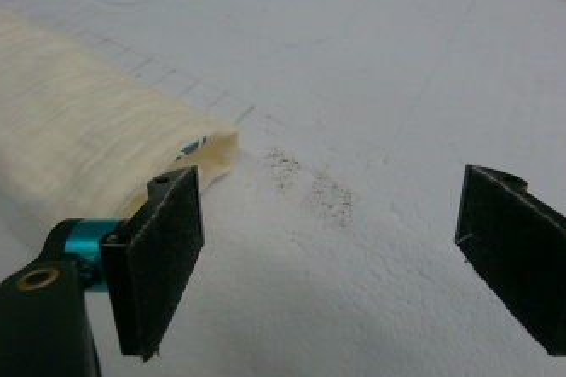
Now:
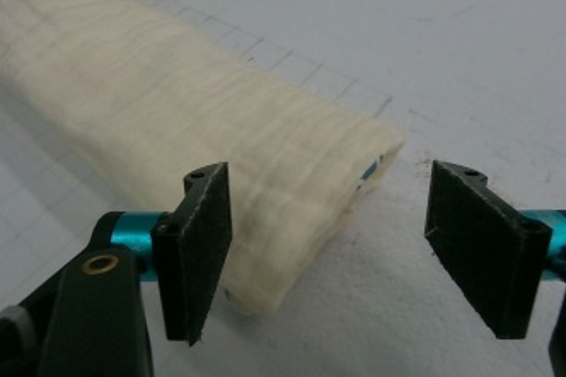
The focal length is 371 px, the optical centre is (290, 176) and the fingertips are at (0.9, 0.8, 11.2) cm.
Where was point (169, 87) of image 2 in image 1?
[40, 91]
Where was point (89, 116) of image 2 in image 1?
out of view
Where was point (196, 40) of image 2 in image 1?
[78, 54]
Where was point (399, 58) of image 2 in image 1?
[266, 76]
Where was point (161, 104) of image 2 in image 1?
[29, 104]
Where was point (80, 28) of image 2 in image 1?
out of view
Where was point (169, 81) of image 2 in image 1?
[42, 86]
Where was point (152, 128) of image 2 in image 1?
[14, 122]
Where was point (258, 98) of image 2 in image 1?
[118, 98]
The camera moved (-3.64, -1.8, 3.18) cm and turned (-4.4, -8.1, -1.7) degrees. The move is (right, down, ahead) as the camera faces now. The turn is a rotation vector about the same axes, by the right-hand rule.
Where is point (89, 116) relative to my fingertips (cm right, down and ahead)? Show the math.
Match in image 1: out of view, so can't triangulate
Depth ≈ 13.9 cm
Right of the camera = (x - centre x) · depth / focal length = (89 - 290) · 13.9 / 371 = -7.5 cm
Down from the camera = (y - centre y) · depth / focal length = (116 - 176) · 13.9 / 371 = -2.2 cm
From the fingertips = (right, down, depth) - fingertips = (-7.5, -2.2, 13.9) - (0.9, 0.8, 11.2) = (-8.4, -3.0, 2.7) cm
Between the fingers? no
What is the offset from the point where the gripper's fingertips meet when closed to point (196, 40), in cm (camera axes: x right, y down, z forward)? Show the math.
Match in image 1: (78, 54)
Lens distortion: small
Without the rotation = (78, 54) rotated by (4.4, 8.1, 1.7) degrees = (142, 26)
Shift in x = 142 - 196 = -54 px
Pixels from centre = 142 - 290 = -148 px
Depth = (focal length · move right - pixels from centre · move ahead) / shift = (371 · (-3.64) - (-148) · 3.18) / (-54) = (-1350.44 - (-470.64)) / (-54) = -879.8 / (-54) = 16.3 cm
Right of the camera = (x - centre x) · depth / focal length = (196 - 290) · 16.3 / 371 = -4.1 cm
Down from the camera = (y - centre y) · depth / focal length = (40 - 176) · 16.3 / 371 = -6.0 cm
From the fingertips = (right, down, depth) - fingertips = (-4.1, -6.0, 16.3) - (0.9, 0.8, 11.2) = (-5.0, -6.8, 5.1) cm
Between the fingers? no
